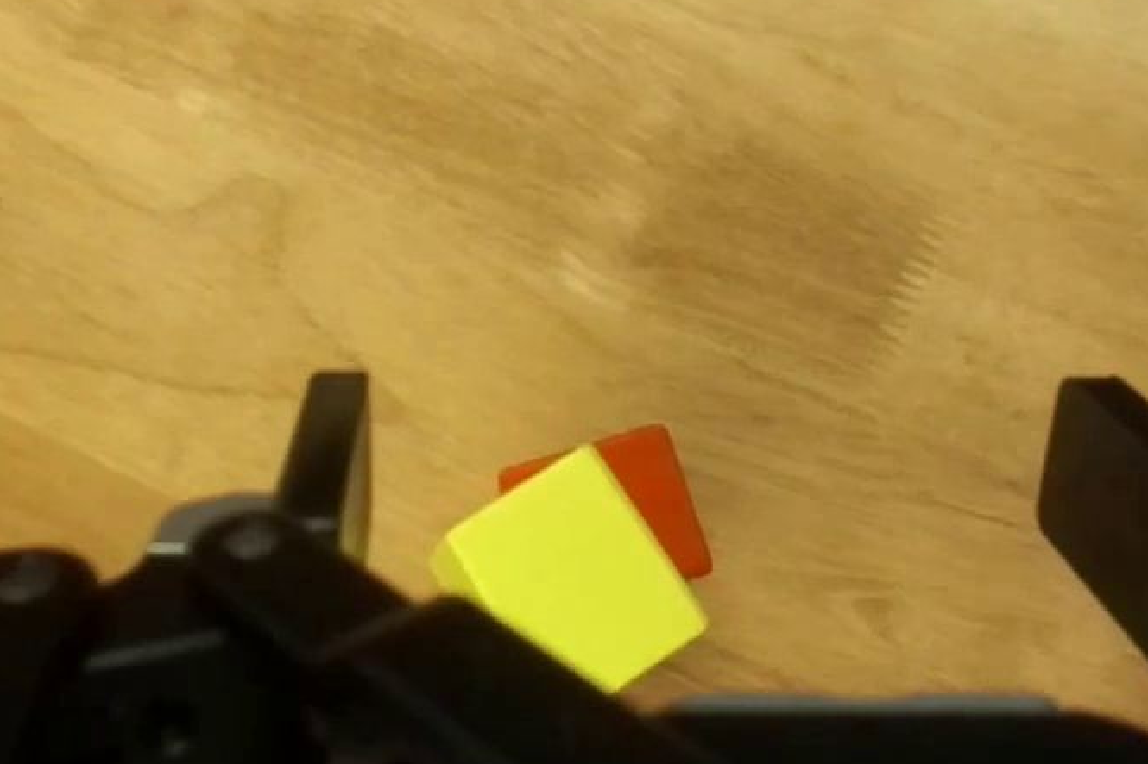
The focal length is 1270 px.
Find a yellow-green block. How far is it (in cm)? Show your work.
Position in the image: (553, 556)
Opposite edges: (503, 496), (630, 680)
Span in pixels = √((630 - 503)² + (680 - 496)²) = 224 px
Real span ≈ 3.3 cm
Distance = focal length × real span / span in pixels = 1270 × 3.3 / 224 = 18.7 cm
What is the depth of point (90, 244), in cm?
27.7
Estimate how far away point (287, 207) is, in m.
0.278
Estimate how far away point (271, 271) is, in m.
0.274
